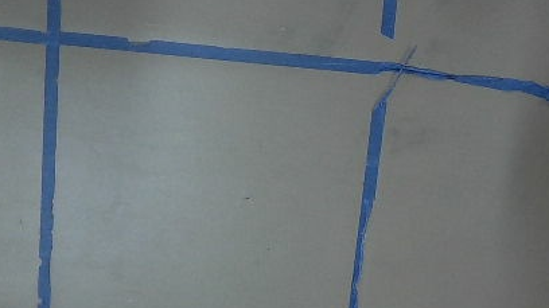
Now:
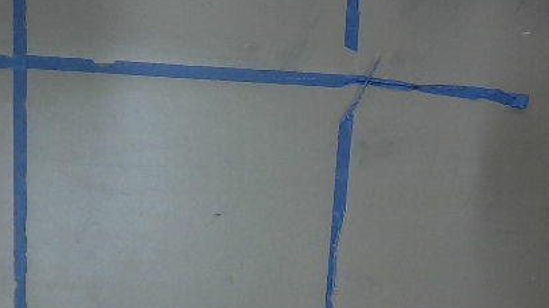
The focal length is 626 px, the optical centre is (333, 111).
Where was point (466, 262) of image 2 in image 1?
[493, 255]
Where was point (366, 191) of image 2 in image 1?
[396, 180]
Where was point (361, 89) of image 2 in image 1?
[395, 77]
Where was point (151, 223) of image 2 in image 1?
[179, 205]
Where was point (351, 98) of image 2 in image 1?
[385, 86]
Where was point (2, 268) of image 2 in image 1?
[27, 245]
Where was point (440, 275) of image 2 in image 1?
[467, 266]
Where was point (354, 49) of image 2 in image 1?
[390, 36]
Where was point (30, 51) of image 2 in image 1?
[63, 28]
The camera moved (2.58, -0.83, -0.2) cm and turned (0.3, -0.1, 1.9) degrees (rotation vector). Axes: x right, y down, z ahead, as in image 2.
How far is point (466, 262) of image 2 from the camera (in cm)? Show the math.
Match in image 1: (493, 255)
Lens distortion: small
With the camera's turn undone = (493, 255) rotated by (-0.3, 0.1, -1.9) degrees = (499, 253)
Parallax in x = 499 − 466 = 33 px
Pixels from centre = 499 − 333 = 166 px
Depth = (focal length × move right − pixels from centre × move ahead) / parallax = (626 × 2.58 − 166 × (-0.2)) / 33 = (1615.08 − (-33.2)) / 33 = 1648.28 / 33 = 49.9 cm
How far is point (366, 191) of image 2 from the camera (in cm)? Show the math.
Match in image 1: (396, 180)
Lens distortion: small
With the camera's turn undone = (396, 180) rotated by (-0.3, 0.1, -1.9) degrees = (399, 181)
Parallax in x = 399 − 366 = 33 px
Pixels from centre = 399 − 333 = 66 px
Depth = (focal length × move right − pixels from centre × move ahead) / parallax = (626 × 2.58 − 66 × (-0.2)) / 33 = (1615.08 − (-13.2)) / 33 = 1628.28 / 33 = 49.3 cm
